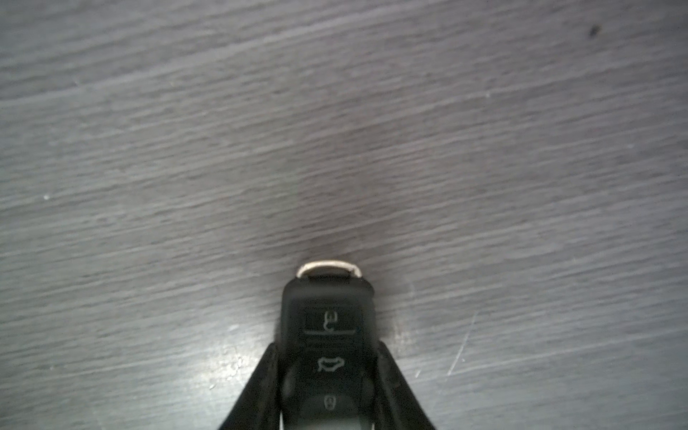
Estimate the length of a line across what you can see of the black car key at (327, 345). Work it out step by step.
True span ≈ 3.2 cm
Opposite edges: (277, 345), (377, 345)
Apparent span = 377 - 277 = 100 px
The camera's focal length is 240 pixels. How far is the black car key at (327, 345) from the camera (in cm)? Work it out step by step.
Distance from the camera = focal length * true span / apparent span = 240 * 3.2 / 100 = 7.7 cm
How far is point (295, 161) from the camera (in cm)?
8.5
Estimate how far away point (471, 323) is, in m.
0.094
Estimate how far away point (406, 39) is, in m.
0.078
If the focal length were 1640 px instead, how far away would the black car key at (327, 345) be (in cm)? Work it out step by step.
Distance from the camera = focal length * true span / apparent span = 1640 * 3.2 / 100 = 52.5 cm
